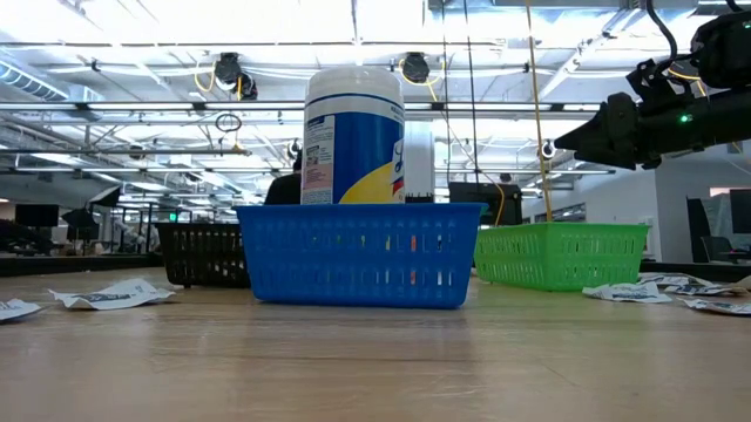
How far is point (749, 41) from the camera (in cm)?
40.1
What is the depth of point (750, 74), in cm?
40.6
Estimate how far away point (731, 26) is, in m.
0.409
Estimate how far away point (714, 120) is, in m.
0.415
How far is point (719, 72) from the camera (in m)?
0.422
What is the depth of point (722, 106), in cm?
41.1
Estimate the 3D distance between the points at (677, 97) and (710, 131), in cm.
5.2
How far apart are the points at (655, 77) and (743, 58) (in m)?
0.075
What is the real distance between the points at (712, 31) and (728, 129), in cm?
11.1
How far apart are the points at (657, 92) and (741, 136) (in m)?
0.094
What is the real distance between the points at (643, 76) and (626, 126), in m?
0.087
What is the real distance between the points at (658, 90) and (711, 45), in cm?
6.4
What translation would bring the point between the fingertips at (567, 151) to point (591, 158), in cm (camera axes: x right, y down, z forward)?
4.2, 0.8, 1.2
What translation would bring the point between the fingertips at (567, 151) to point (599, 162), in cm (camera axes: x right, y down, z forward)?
4.9, 1.4, 0.6
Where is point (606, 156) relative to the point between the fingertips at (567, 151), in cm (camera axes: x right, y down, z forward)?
5.6, 0.6, 0.2
